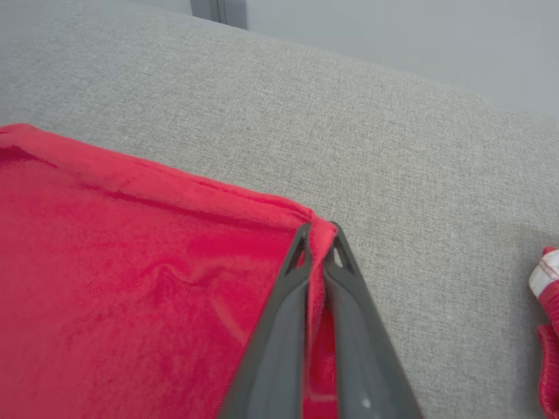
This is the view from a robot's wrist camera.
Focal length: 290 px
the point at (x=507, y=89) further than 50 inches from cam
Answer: nope
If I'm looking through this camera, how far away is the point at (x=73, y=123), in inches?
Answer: approximately 7.6 inches
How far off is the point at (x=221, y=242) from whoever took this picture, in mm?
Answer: approximately 153 millimeters
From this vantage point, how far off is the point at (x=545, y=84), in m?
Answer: approximately 0.485 meters
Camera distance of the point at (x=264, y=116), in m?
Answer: approximately 0.208 meters
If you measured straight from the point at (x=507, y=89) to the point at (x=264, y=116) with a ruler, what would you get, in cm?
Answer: approximately 57.6 centimeters
